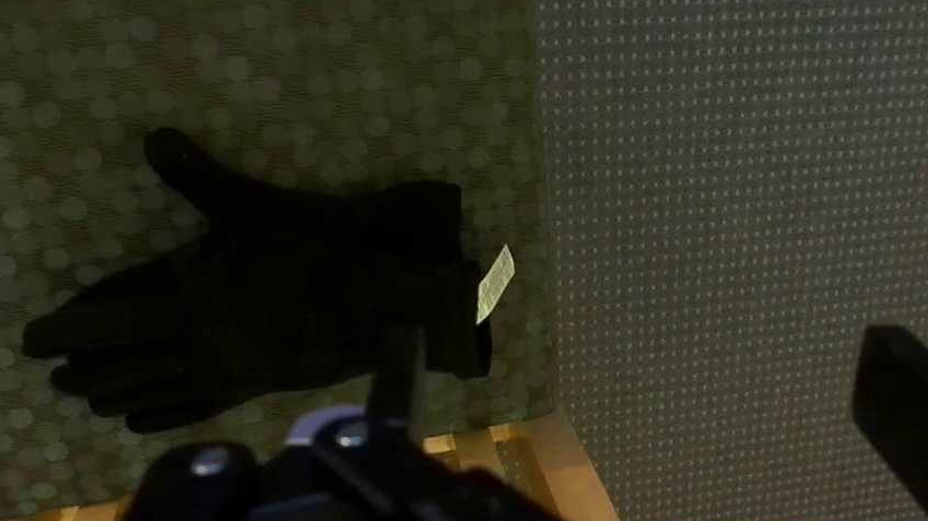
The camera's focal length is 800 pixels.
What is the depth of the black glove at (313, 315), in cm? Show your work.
Real span ≈ 22.8 cm
Edges: (69, 358), (477, 288)
Span in pixels = √((477 − 69)² + (358 − 288)²) = 414 px
Depth = focal length × real span ÷ span in pixels = 800 × 22.8 ÷ 414 = 44.1 cm
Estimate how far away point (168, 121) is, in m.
0.459
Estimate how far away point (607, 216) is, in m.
1.276
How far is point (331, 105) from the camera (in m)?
0.475
